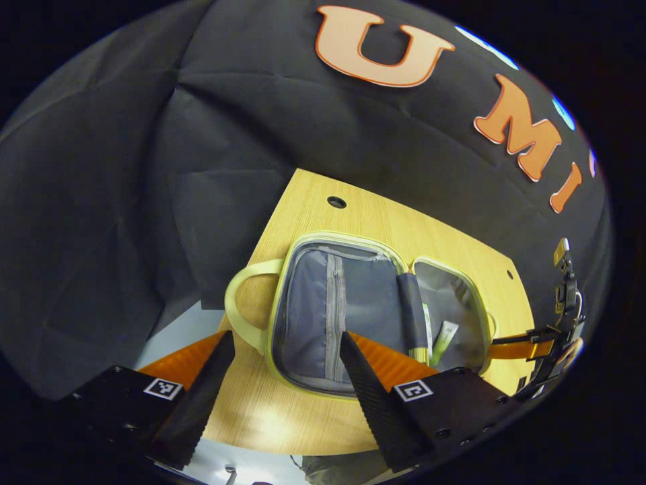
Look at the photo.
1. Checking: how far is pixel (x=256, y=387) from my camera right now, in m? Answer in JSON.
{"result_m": 0.208}
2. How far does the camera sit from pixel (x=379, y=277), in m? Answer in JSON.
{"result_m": 0.384}
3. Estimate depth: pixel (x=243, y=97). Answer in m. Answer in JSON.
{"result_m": 0.431}
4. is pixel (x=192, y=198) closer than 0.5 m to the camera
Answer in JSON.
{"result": false}
